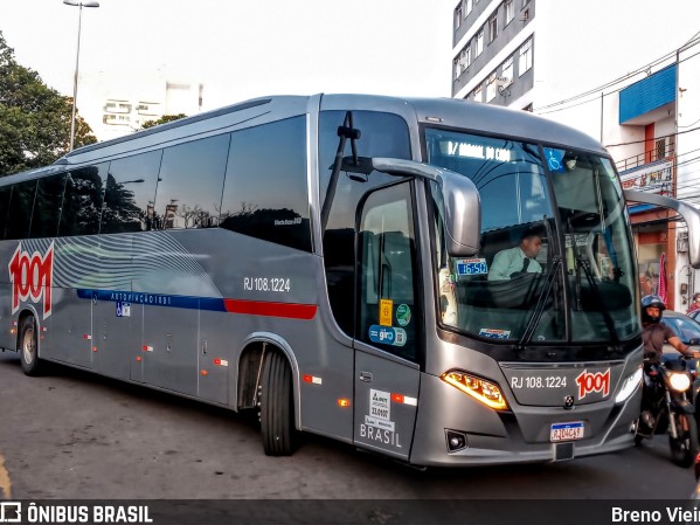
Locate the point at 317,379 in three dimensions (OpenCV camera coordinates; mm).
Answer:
(-299, 1067, 6739)

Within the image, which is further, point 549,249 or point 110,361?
point 110,361

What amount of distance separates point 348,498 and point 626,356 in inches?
103

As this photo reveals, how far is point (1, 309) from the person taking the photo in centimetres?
1390

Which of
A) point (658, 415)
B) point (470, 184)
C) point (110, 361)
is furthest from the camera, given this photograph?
point (110, 361)

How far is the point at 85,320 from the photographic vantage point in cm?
1114

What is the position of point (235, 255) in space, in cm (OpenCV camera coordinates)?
(-124, -8, 799)

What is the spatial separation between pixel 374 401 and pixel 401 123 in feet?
7.59

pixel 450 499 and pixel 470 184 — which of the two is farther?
pixel 450 499

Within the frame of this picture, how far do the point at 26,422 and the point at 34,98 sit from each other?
33.7m

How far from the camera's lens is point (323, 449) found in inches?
303

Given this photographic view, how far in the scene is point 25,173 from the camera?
13.5m

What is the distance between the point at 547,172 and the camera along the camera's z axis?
6.19 meters

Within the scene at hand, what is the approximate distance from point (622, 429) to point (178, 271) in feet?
17.6

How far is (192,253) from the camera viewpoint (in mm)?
8732

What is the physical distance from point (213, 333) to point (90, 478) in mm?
2269

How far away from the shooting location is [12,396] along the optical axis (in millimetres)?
10637

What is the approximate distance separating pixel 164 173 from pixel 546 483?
5939mm

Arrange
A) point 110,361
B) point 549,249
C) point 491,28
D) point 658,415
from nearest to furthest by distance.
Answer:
point 549,249 → point 658,415 → point 110,361 → point 491,28

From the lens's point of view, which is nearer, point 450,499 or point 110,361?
point 450,499

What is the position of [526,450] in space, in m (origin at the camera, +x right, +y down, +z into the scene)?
(1.35, 1.43, 5.63)

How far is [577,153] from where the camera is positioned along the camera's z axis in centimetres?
654

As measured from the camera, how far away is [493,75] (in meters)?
37.2
